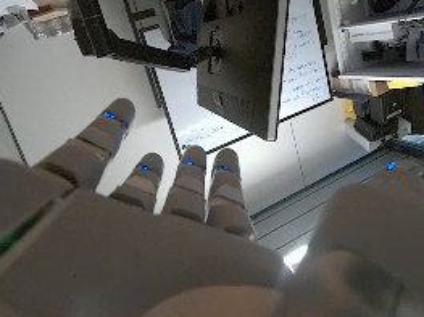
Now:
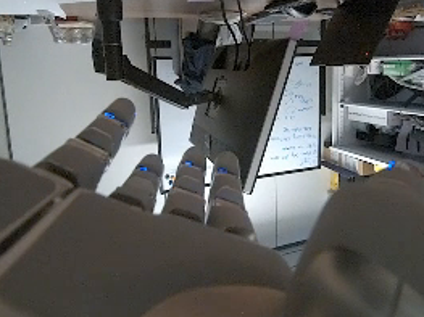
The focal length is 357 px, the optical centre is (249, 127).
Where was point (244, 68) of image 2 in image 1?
[238, 11]
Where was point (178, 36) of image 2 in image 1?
[159, 0]
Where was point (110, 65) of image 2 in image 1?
[96, 41]
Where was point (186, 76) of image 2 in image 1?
[178, 40]
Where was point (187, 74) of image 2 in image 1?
[179, 37]
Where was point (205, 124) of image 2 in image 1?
[211, 83]
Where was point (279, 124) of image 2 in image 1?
[286, 64]
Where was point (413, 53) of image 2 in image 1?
out of view
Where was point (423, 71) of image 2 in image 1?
out of view
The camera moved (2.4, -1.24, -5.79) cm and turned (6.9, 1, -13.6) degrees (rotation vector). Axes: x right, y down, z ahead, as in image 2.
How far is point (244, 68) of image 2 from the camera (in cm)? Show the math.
Match in image 1: (238, 11)
Lens distortion: small, but non-square pixels can throw off triangulation
Depth ≈ 103.5 cm
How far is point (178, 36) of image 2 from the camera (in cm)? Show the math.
Match in image 1: (159, 0)
Lens distortion: small, but non-square pixels can throw off triangulation
Depth ≈ 178.2 cm
